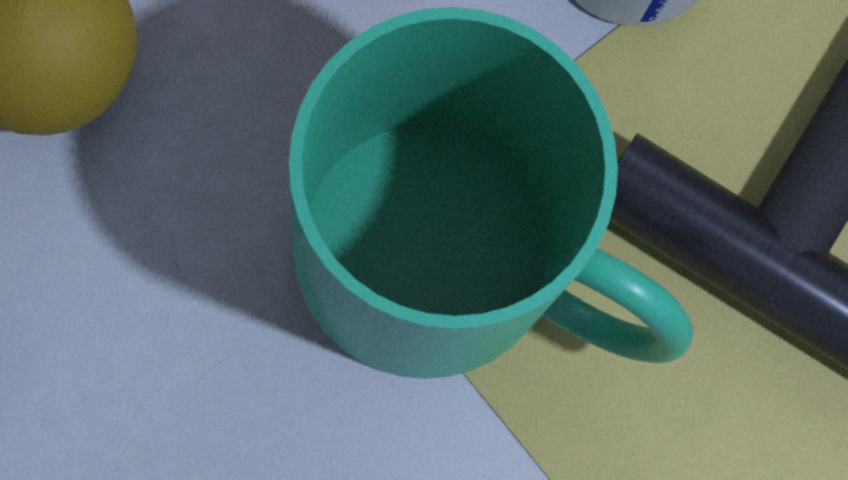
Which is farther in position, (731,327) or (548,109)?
(731,327)

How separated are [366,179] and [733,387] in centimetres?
12.7

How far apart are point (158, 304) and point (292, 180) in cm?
12.0

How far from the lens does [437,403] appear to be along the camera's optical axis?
1.753 ft

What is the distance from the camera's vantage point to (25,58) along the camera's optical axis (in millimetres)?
491

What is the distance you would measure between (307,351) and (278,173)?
55 millimetres

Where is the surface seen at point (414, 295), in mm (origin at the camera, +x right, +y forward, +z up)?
(-3, 534, -17)

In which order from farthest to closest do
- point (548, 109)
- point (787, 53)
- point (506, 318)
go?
point (787, 53) → point (548, 109) → point (506, 318)

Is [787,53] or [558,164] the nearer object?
[558,164]

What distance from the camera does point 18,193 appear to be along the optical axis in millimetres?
538

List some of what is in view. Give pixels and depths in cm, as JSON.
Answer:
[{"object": "mug", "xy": [461, 199], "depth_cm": 54.0}]

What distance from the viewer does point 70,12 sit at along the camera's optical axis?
1.619ft

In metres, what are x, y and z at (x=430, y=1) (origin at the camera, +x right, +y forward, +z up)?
(0.002, 0.557, 0.074)

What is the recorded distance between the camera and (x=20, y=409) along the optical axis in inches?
20.71

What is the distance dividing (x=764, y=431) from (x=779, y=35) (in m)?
0.124

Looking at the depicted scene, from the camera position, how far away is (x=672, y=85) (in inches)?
21.87

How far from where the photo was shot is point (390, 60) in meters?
0.464

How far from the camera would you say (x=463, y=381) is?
1.758 ft
